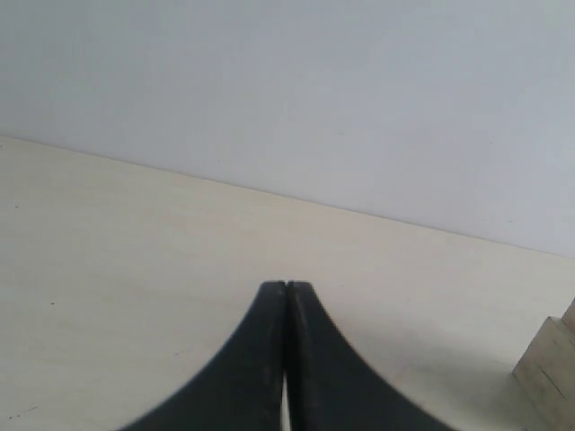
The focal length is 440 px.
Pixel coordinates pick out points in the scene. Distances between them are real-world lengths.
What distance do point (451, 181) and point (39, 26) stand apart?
2.094 feet

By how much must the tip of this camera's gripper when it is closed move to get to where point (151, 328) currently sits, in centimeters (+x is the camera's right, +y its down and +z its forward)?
(-12.3, 8.8, 28.2)

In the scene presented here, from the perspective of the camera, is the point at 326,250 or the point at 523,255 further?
the point at 523,255

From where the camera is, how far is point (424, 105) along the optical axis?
2.139 feet

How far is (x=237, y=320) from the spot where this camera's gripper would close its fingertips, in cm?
33.5

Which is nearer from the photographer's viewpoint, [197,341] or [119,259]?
[197,341]

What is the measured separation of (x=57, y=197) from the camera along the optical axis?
55.5cm

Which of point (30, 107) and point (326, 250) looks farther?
point (30, 107)

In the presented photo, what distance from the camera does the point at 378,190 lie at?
2.367 ft

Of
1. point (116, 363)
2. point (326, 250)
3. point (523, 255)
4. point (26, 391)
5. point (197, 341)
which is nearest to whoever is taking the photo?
point (26, 391)

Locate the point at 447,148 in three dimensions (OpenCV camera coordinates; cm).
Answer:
(25.0, -7.3, 68.6)

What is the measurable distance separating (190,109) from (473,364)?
489mm

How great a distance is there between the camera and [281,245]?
581 mm

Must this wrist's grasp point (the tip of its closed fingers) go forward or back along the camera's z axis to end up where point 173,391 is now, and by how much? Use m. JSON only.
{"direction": "forward", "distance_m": 0.231}

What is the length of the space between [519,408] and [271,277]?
27.7cm

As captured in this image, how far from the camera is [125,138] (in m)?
0.673

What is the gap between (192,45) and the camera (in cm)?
60.8

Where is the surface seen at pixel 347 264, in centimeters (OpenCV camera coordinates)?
(8.0, 9.0, 58.0)

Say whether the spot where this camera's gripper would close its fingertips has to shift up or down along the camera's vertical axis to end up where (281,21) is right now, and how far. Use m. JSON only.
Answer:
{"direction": "up", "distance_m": 0.264}

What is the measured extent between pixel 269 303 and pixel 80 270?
0.405 meters

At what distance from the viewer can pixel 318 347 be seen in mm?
83

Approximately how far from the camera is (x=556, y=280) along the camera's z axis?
2.271ft

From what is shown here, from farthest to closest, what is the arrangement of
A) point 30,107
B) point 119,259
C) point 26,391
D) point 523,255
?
1. point 523,255
2. point 30,107
3. point 119,259
4. point 26,391

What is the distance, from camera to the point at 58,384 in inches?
13.07

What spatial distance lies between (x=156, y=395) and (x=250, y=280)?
17.6 centimetres

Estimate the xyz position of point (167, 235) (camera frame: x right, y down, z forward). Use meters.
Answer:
(-0.144, 0.049, 0.538)

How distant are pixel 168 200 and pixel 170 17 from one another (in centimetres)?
24.5
